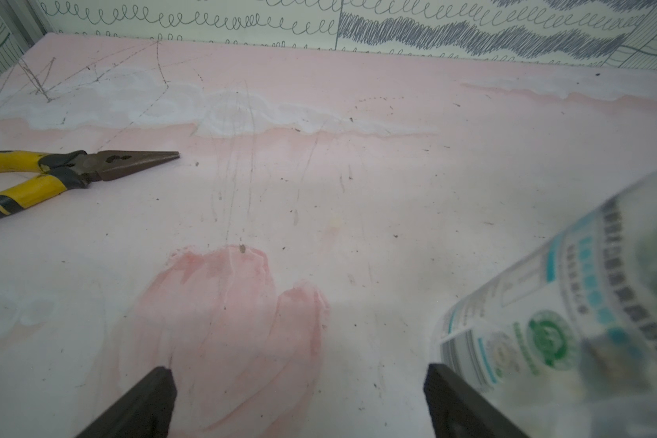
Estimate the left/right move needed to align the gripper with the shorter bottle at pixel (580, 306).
78 millimetres to the right
